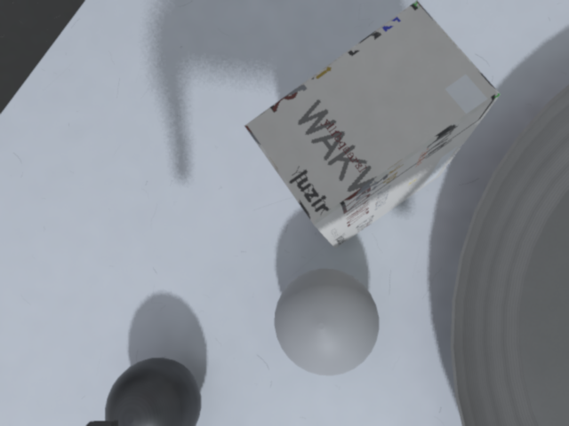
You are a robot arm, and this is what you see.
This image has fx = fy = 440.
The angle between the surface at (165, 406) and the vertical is 51°.
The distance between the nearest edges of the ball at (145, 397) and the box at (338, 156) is 84 mm.
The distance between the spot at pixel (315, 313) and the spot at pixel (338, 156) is 69 mm.
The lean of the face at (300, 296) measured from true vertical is 52°.
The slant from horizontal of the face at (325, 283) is 47°.
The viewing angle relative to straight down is 13°.
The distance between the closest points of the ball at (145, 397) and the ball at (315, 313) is 42 mm.
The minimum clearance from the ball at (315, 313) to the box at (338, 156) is 10 mm.
